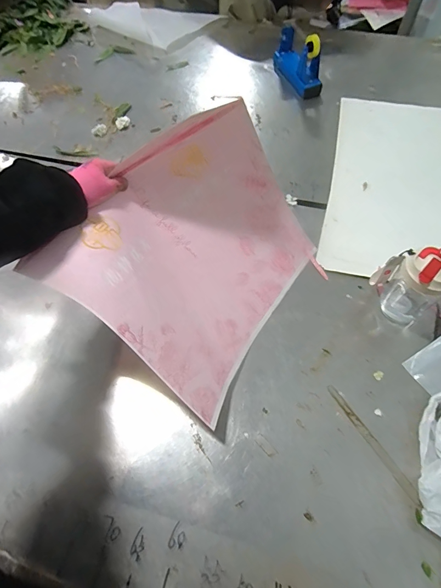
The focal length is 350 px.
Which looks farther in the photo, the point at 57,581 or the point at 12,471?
the point at 12,471

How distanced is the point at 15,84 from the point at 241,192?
889mm

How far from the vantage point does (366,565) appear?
486 millimetres

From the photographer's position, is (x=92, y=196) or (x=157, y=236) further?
(x=157, y=236)

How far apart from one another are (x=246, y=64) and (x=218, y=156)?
75.9 centimetres

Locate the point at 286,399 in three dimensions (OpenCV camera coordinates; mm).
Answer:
(113, 181, 603)

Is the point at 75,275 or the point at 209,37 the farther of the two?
the point at 209,37

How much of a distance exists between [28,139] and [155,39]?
574mm

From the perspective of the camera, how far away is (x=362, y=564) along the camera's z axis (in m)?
0.487

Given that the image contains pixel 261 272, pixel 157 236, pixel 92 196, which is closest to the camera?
pixel 92 196

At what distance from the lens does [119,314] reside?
474 millimetres

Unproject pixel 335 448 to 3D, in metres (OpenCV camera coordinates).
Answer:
(0.185, 0.248, 0.566)

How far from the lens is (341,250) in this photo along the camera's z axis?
767mm

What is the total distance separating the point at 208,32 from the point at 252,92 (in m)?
0.349

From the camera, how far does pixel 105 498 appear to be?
1.753 feet

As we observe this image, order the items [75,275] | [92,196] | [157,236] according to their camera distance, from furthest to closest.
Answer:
[157,236] > [92,196] > [75,275]

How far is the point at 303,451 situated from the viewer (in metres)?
0.561

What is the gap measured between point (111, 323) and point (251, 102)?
2.841 ft

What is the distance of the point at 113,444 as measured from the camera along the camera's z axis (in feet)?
1.860

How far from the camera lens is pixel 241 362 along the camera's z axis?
0.627 m

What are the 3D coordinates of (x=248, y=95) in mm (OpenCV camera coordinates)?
(83, -592, 1052)

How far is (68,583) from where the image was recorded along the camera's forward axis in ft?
1.608

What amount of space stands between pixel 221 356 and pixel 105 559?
33.3cm
